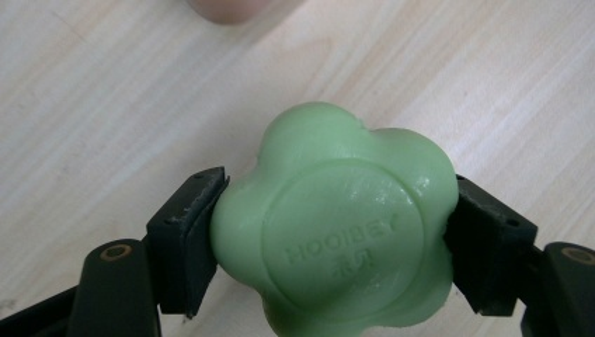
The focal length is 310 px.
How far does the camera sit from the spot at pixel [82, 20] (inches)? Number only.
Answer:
5.4
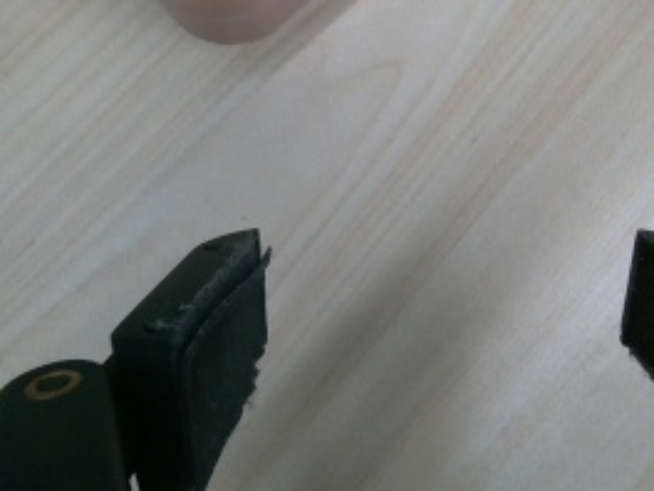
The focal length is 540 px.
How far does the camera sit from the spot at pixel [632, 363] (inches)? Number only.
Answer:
5.7
